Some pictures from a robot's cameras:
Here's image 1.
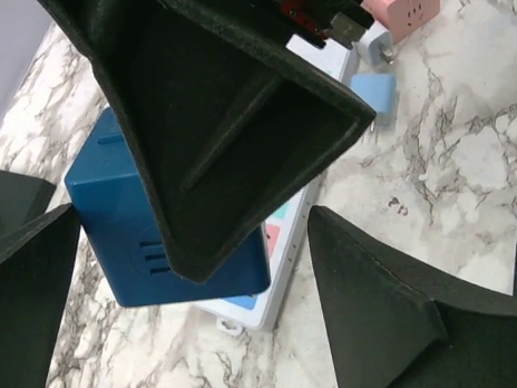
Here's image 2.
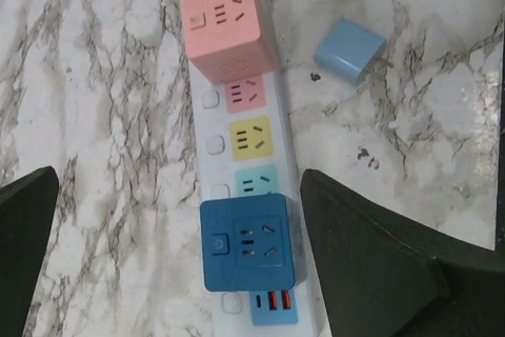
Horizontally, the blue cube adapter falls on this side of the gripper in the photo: right
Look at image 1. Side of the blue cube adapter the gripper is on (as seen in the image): right
